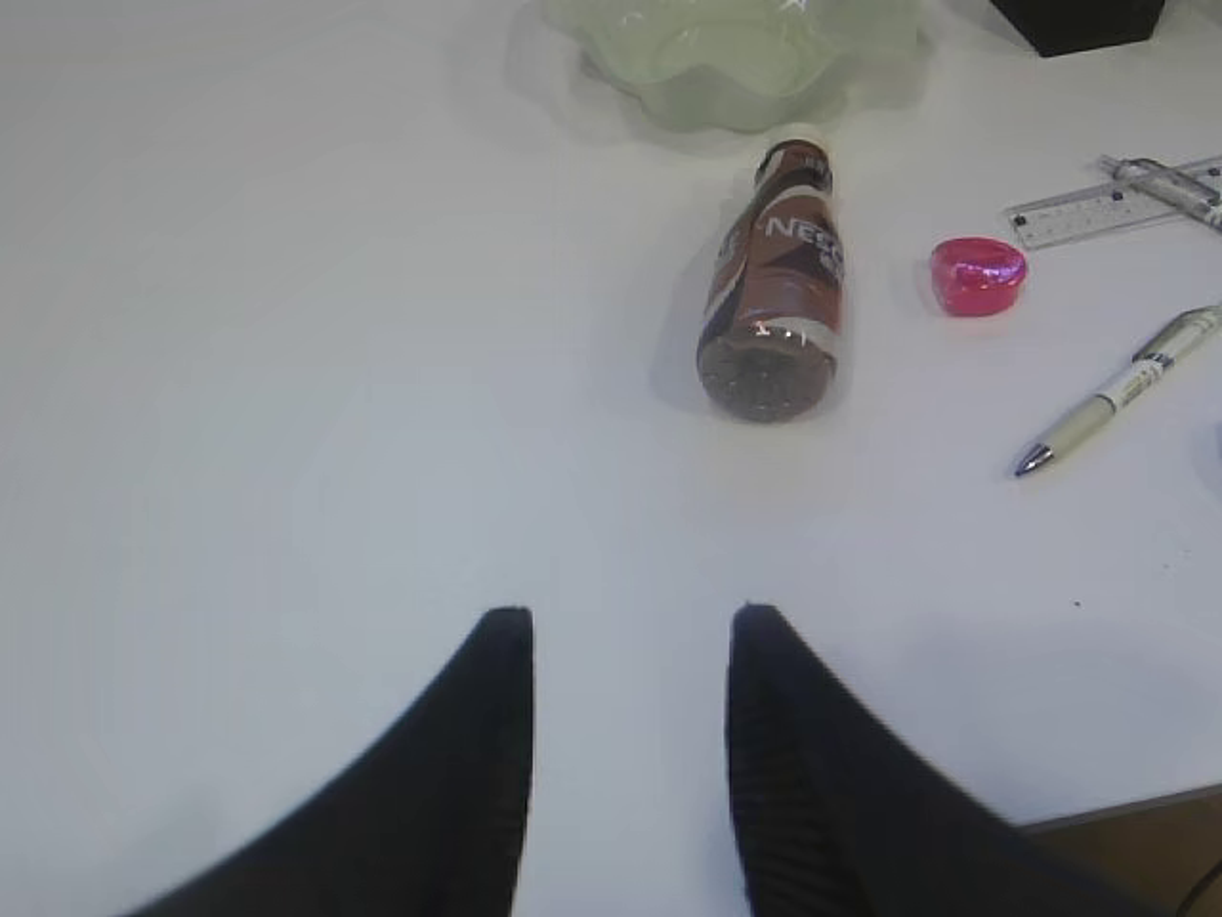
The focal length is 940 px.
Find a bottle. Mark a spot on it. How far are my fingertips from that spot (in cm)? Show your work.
Where the fingertips would meet: pixel (629, 675), depth ≈ 12.0 cm
Bottle: pixel (766, 354), depth ≈ 37.7 cm
Ahead = object depth - fingertip depth = 37.7 - 12.0 = 25.7 cm
Right of the fingertips ≈ 6.0 cm
Down from the fingertips ≈ -6.1 cm
Distance = √(ahead² + right² + down²) = √(25.7² + 6.0² + (-6.1)²) = 27.1 cm
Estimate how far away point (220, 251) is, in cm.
49.1
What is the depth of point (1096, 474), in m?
0.389
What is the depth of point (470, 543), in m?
0.381
